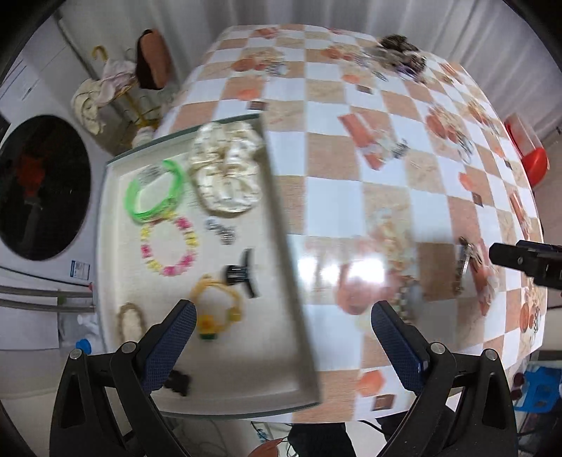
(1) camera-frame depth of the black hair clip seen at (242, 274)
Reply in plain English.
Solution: I'd say 7.6 inches.
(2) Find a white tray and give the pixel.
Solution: (281, 274)
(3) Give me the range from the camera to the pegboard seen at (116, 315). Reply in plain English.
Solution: The camera can't see the pegboard from here.
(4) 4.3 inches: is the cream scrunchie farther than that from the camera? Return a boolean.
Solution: True
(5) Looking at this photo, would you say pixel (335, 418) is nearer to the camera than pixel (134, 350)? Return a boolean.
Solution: False
